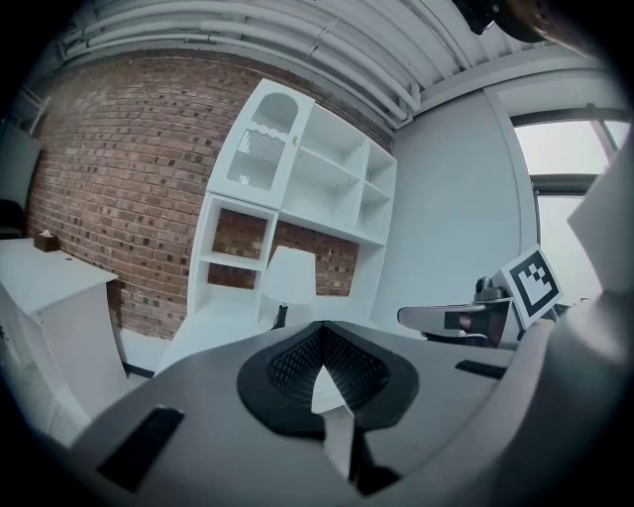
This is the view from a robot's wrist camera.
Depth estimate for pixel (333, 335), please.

9.2 cm

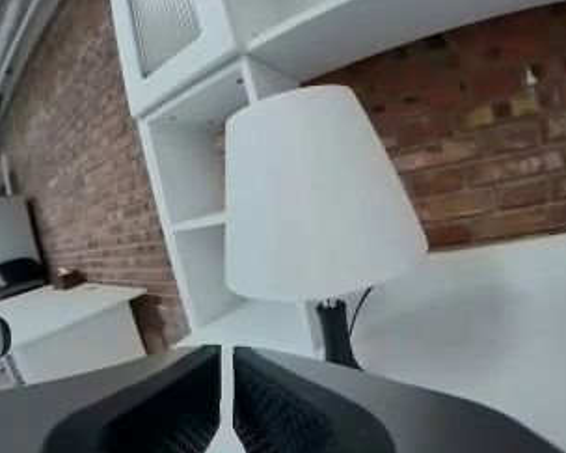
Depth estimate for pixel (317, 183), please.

22.4 cm

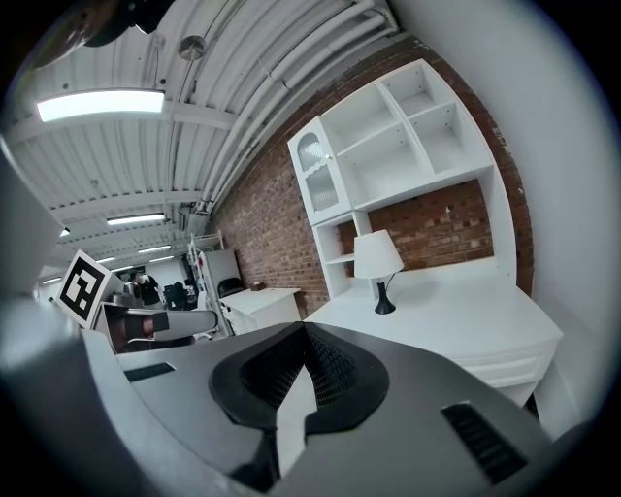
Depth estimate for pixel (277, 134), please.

142.8 cm

